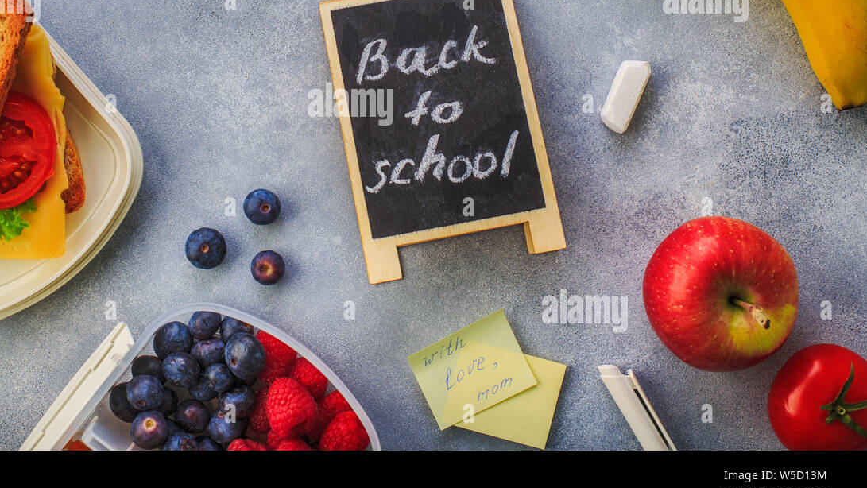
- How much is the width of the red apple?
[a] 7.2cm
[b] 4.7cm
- a
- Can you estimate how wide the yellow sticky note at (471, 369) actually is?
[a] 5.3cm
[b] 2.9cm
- a
